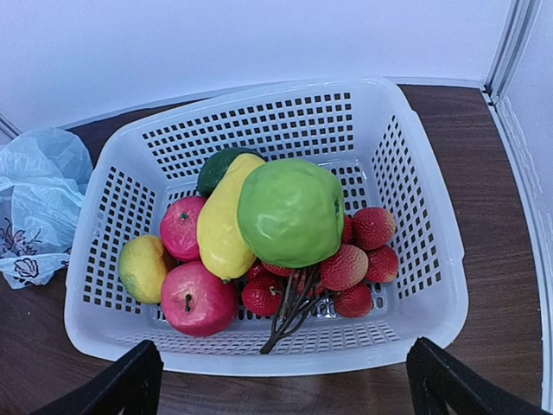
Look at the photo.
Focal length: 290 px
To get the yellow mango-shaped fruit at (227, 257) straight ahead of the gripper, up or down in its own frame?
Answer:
down
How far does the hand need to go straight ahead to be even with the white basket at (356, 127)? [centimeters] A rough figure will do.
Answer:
approx. 26 centimeters
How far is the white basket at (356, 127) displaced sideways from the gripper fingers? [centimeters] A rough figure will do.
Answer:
8 centimeters to the right
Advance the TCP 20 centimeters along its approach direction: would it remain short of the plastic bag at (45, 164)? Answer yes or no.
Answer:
yes
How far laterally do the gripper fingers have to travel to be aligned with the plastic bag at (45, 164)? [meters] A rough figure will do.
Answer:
0.34 meters to the left
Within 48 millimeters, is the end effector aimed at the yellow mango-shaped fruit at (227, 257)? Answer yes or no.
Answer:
no
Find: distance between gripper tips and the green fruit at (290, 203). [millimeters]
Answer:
approx. 101 millimeters
